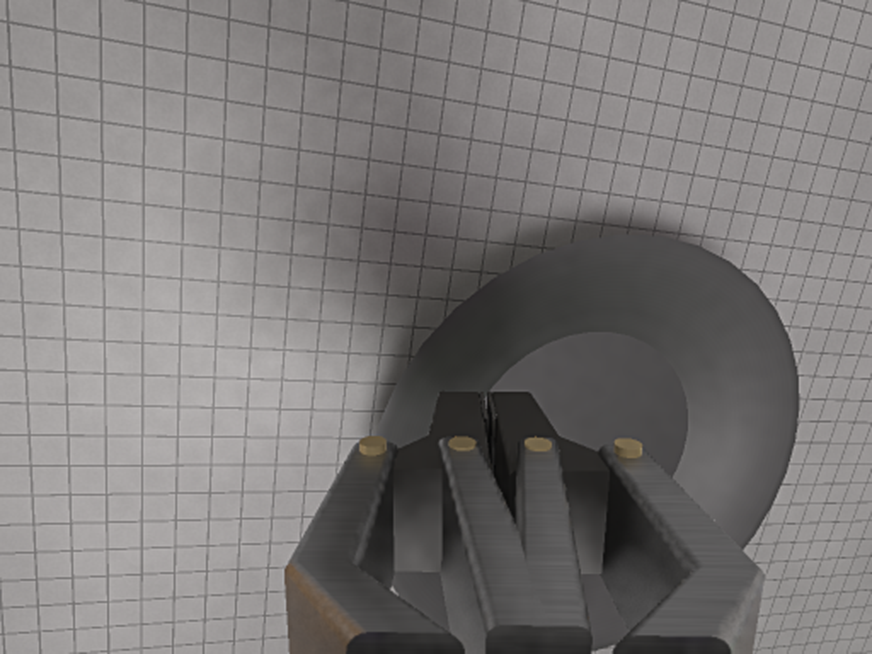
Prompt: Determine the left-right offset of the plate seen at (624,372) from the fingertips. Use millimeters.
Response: right 47

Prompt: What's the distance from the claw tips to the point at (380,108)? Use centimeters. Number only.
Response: 8.3

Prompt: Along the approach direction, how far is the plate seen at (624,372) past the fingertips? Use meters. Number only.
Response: 0.050

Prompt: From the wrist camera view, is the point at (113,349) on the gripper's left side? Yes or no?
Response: yes

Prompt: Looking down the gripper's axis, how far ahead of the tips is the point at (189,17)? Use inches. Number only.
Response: 0.7

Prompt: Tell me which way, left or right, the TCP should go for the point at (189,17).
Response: left

